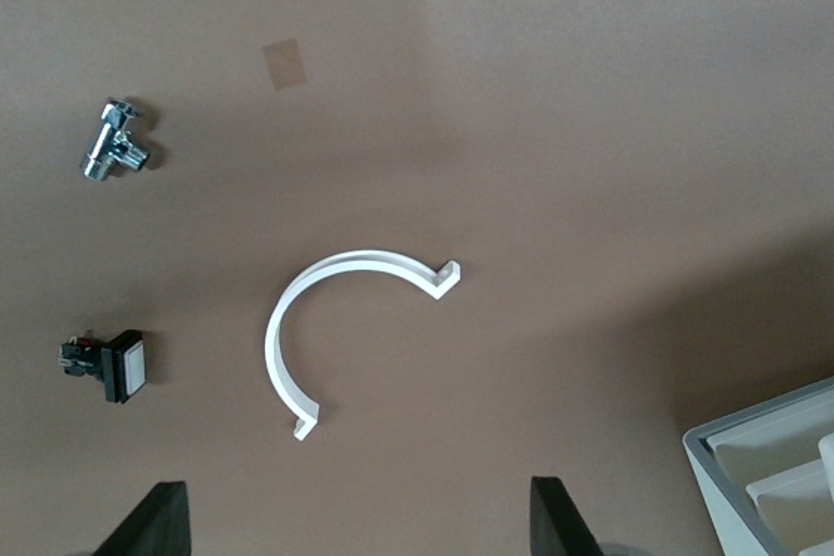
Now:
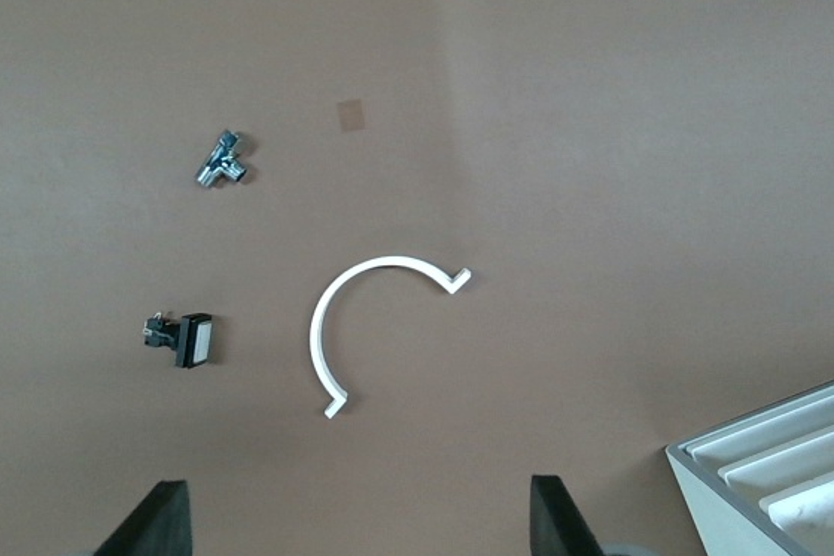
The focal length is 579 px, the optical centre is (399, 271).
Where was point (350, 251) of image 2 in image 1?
[305, 245]
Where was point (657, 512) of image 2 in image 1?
[670, 498]
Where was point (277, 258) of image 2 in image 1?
[211, 261]
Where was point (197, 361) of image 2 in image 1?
[131, 392]
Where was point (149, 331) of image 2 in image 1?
[67, 361]
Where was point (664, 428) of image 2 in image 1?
[686, 419]
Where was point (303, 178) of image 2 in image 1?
[229, 156]
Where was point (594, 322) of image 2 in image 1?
[613, 313]
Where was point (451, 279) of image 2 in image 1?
[436, 276]
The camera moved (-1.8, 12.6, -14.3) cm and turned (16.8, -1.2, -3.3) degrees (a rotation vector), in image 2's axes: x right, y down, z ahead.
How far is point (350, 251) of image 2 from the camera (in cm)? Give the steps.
Same point in image 1: (305, 245)
Lens distortion: small
With the camera's turn undone = (305, 245) rotated by (-16.8, 1.2, 3.3) degrees = (312, 412)
Shift in y = 412 − 251 = 161 px
Pixels from centre = 412 − 271 = 141 px
Depth = (focal length × move down − pixels from centre × move ahead) / shift = (579 × 12.6 − 141 × (-14.3)) / 161 = (7295.4 − (-2016.3)) / 161 = 9311.7 / 161 = 57.8 cm
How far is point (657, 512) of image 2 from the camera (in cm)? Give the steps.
Same point in image 1: (670, 498)
Lens distortion: small
With the camera's turn undone = (670, 498) rotated by (-16.8, 1.2, 3.3) degrees = (717, 752)
Shift in y = 752 − 512 = 240 px
Pixels from centre = 752 − 271 = 481 px
Depth = (focal length × move down − pixels from centre × move ahead) / shift = (579 × 12.6 − 481 × (-14.3)) / 240 = (7295.4 − (-6878.3)) / 240 = 14173.7 / 240 = 59.1 cm
